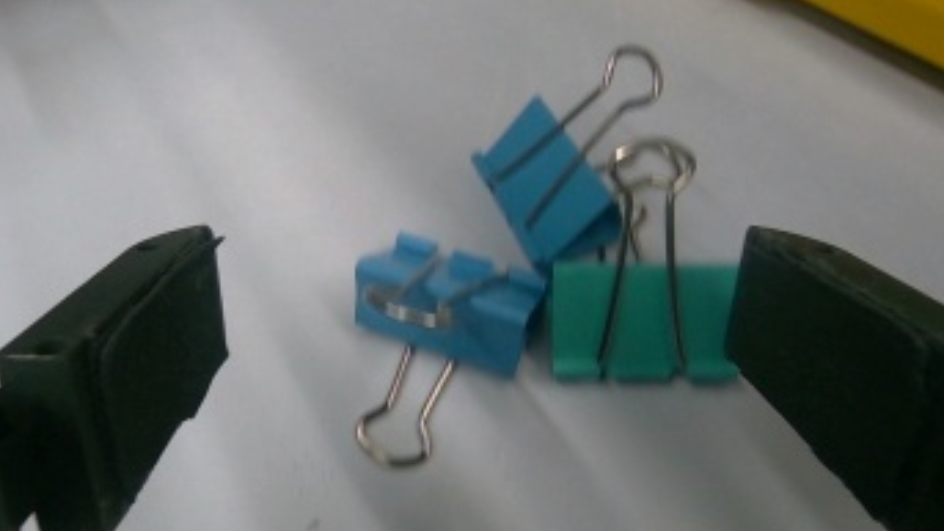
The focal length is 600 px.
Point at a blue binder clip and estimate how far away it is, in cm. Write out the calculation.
Pixel: (441, 301)
Edges: (391, 467), (459, 251)
Span in the image = sqrt((459 - 391)^2 + (467 - 251)^2) = 226 px
Real span ≈ 5.4 cm
Distance from the camera = focal length * real span / span in the image = 600 * 5.4 / 226 = 14.3 cm
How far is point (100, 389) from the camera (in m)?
0.062
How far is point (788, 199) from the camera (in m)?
0.167
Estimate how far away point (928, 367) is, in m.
0.064
